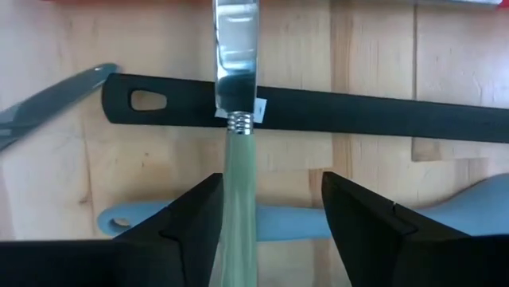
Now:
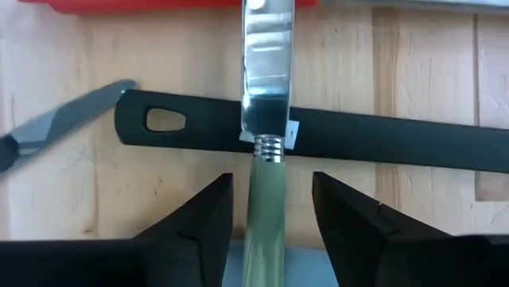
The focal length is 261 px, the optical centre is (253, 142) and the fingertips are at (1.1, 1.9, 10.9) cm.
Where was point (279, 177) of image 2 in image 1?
[248, 147]
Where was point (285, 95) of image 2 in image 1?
[254, 73]
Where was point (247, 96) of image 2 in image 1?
[221, 75]
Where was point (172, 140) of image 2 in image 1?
[155, 118]
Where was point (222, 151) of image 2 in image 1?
[200, 126]
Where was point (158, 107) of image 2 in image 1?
[141, 88]
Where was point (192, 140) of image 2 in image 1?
[173, 118]
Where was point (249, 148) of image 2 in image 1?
[223, 123]
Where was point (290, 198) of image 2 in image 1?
[258, 164]
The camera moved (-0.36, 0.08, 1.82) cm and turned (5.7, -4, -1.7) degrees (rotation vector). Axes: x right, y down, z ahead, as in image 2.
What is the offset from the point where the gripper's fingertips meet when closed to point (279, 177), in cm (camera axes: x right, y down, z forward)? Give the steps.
Match in image 1: (248, 147)
Lens distortion: small
With the camera's turn undone = (248, 147) rotated by (-5.7, 4, 1.7) degrees = (266, 173)
Parallax in x = 266 - 279 = -13 px
Pixels from centre = 266 - 253 = 13 px
Depth = (focal length · move right - pixels from centre · move ahead) / parallax = (261 · (-0.36) - 13 · 1.82) / (-13) = (-93.96 - 23.66) / (-13) = -117.62 / (-13) = 9.0 cm
Right of the camera = (x - centre x) · depth / focal length = (279 - 253) · 9.0 / 261 = 0.9 cm
Down from the camera = (y - centre y) · depth / focal length = (177 - 142) · 9.0 / 261 = 1.2 cm
Offset = (right, down, depth) - fingertips = (0.9, 1.2, 9.0) - (1.1, 1.9, 10.9) = (-0.2, -0.7, -1.9) cm
Between the fingers? maybe
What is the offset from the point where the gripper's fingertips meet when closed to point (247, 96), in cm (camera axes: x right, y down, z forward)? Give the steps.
Match in image 1: (221, 75)
Lens distortion: small, but there's too little parallax to triangulate reliably
Depth by eye ≈ 9.4 cm
Right of the camera = (x - centre x) · depth / focal length = (247 - 253) · 9.4 / 261 = -0.2 cm
Down from the camera = (y - centre y) · depth / focal length = (96 - 142) · 9.4 / 261 = -1.7 cm
Offset = (right, down, depth) - fingertips = (-0.2, -1.7, 9.4) - (1.1, 1.9, 10.9) = (-1.3, -3.6, -1.5) cm
Between the fingers? no
